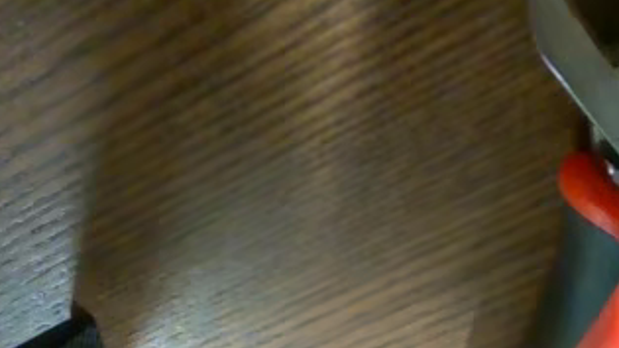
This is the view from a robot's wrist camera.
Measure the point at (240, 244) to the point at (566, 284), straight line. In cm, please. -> Approximately 4.5 cm
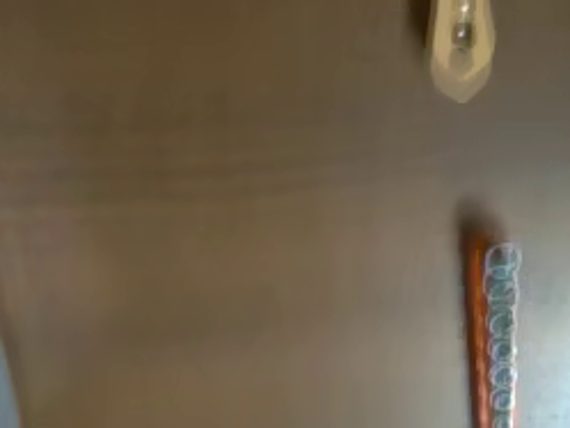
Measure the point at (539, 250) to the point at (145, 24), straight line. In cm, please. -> Approximately 19.0 cm
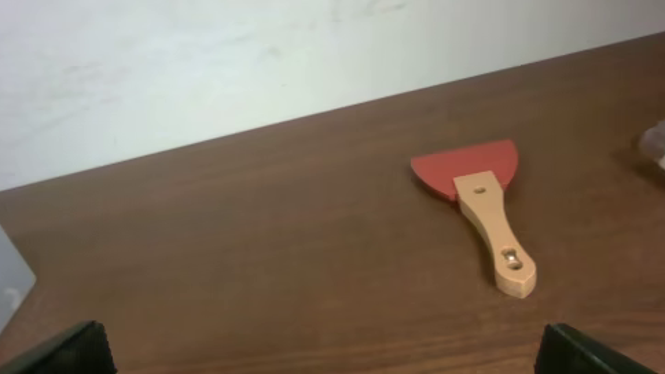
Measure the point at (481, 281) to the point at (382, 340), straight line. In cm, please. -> Approximately 8.2 cm
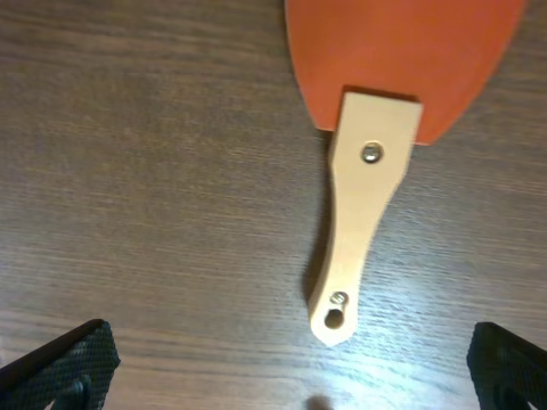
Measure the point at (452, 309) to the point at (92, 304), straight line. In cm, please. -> Approximately 20.4 cm
